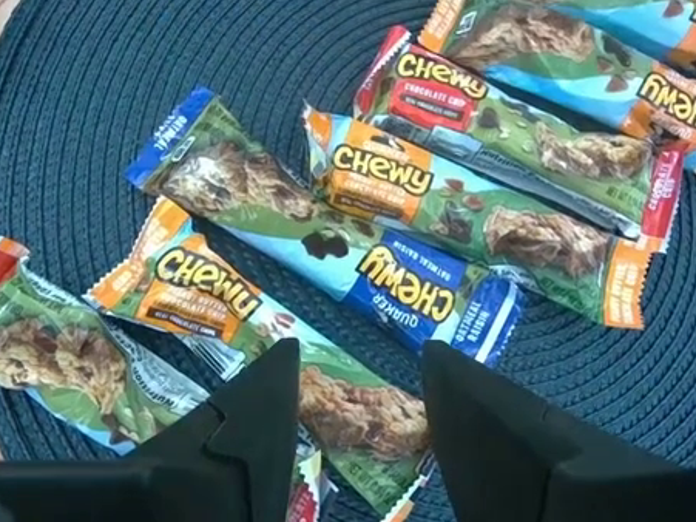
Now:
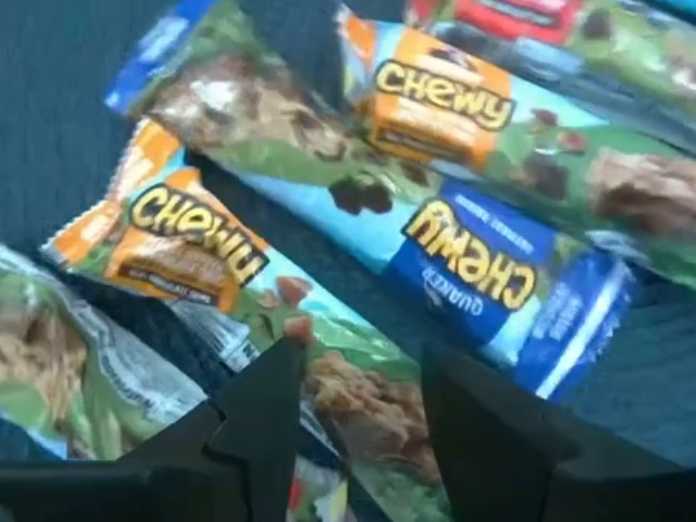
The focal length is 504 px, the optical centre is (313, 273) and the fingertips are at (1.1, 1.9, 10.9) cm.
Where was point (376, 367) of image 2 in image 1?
[343, 376]
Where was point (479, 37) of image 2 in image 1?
[407, 125]
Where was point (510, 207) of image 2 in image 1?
[432, 249]
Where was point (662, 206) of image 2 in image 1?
[538, 246]
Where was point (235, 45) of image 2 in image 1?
[226, 136]
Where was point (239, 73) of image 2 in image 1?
[231, 157]
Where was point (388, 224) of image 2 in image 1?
[345, 265]
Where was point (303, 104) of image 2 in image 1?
[280, 180]
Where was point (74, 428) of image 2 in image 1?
[120, 418]
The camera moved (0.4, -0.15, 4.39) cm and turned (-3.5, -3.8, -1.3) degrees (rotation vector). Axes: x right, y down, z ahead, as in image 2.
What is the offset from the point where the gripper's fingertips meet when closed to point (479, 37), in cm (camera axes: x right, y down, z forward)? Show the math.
Match in image 1: (407, 125)
Lens distortion: small
Corrected for the turn = (407, 125) rotated by (3.5, 3.8, 1.3) degrees = (448, 91)
Shift in y = 91 − 37 = 54 px
Pixels from centre = 91 − 273 = -182 px
Depth = (focal length × move down − pixels from centre × move ahead) ÷ shift = (504 × (-0.15) − (-182) × 4.39) ÷ 54 = (-75.6 − (-798.98)) ÷ 54 = 723.38 ÷ 54 = 13.4 cm
Right of the camera = (x − centre x) × depth ÷ focal length = (479 − 313) × 13.4 ÷ 504 = 4.4 cm
Down from the camera = (y − centre y) × depth ÷ focal length = (37 − 273) × 13.4 ÷ 504 = -6.3 cm
Offset = (right, down, depth) − fingertips = (4.4, -6.3, 13.4) − (1.1, 1.9, 10.9) = (3.3, -8.2, 2.5) cm
Would closing now pinch that exact spot? no
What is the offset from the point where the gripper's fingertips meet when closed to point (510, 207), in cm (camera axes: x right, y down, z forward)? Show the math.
Match in image 1: (432, 249)
Lens distortion: small
Corrected for the turn = (432, 249) rotated by (3.5, 3.8, 1.3) degrees = (469, 220)
Shift in x = 469 − 510 = -41 px
Pixels from centre = 469 − 313 = 156 px
Depth = (focal length × move right − pixels from centre × move ahead) ÷ shift = (504 × 0.4 − 156 × 4.39) ÷ (-41) = (201.6 − 684.84) ÷ (-41) = -483.24 ÷ (-41) = 11.8 cm
Right of the camera = (x − centre x) × depth ÷ focal length = (510 − 313) × 11.8 ÷ 504 = 4.6 cm
Down from the camera = (y − centre y) × depth ÷ focal length = (207 − 273) × 11.8 ÷ 504 = -1.5 cm
Offset = (right, down, depth) − fingertips = (4.6, -1.5, 11.8) − (1.1, 1.9, 10.9) = (3.5, -3.4, 0.9) cm
Would closing now pinch that exact spot? no
